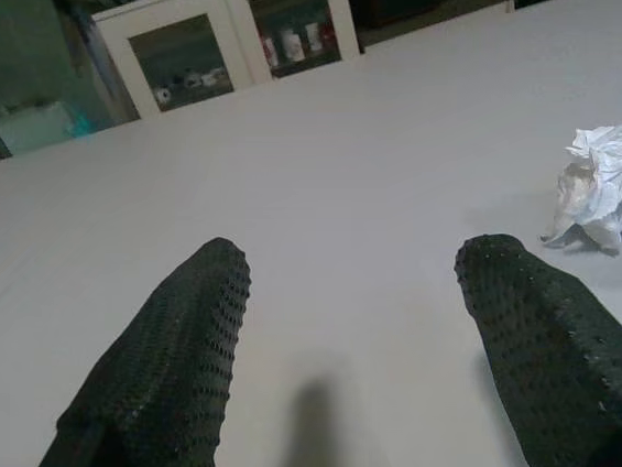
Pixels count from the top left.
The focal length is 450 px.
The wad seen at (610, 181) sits 6.4 in from the camera.
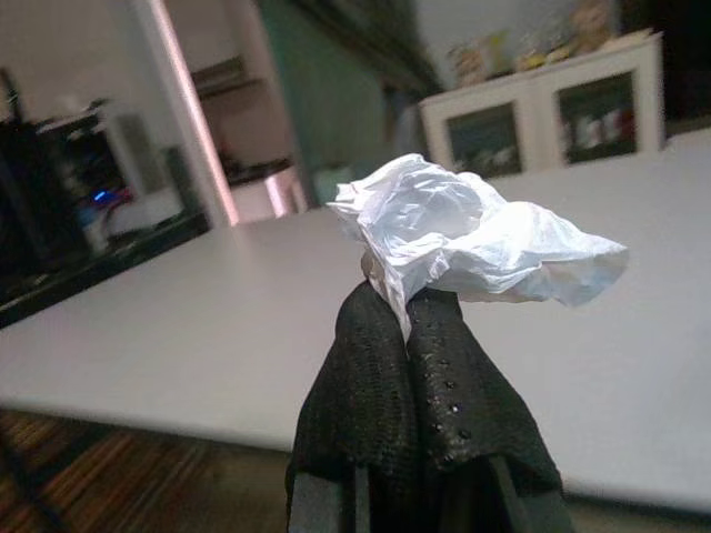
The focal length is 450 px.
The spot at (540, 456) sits 2.5 in from the camera.
